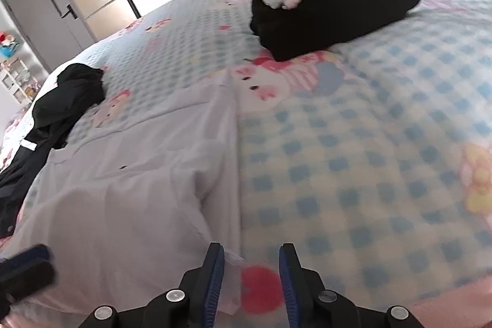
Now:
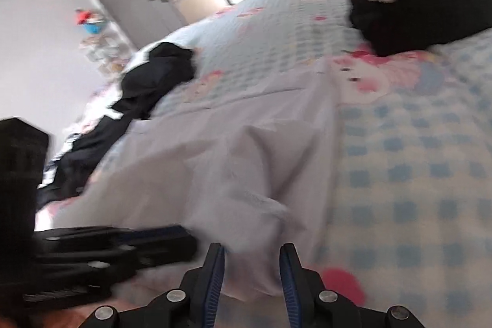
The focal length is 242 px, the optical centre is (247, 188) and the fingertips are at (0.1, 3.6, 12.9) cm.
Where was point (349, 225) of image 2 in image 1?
[259, 227]
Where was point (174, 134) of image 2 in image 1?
[89, 162]
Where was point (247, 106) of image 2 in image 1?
[154, 125]
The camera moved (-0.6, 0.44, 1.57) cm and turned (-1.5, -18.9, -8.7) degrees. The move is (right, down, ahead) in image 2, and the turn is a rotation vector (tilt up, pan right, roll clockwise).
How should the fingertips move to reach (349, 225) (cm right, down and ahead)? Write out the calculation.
Match in image 1: (259, 227)
Lens distortion: too large to triangulate
Depth ≈ 14.0 cm
Right of the camera ≈ 6.3 cm
Down from the camera ≈ 2.4 cm
Offset = (right, down, depth) - fingertips = (6.3, 2.4, 14.0) - (0.1, 3.6, 12.9) = (6.2, -1.2, 1.1) cm
If I closed now, would that point be between the fingertips? no
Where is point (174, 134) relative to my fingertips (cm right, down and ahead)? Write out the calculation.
Match in image 1: (89, 162)
Lens distortion: too large to triangulate
Depth ≈ 32.1 cm
Right of the camera ≈ -10.3 cm
Down from the camera ≈ -7.4 cm
Offset = (right, down, depth) - fingertips = (-10.3, -7.4, 32.1) - (0.1, 3.6, 12.9) = (-10.4, -11.0, 19.2) cm
If I closed now, would that point be between the fingertips? no
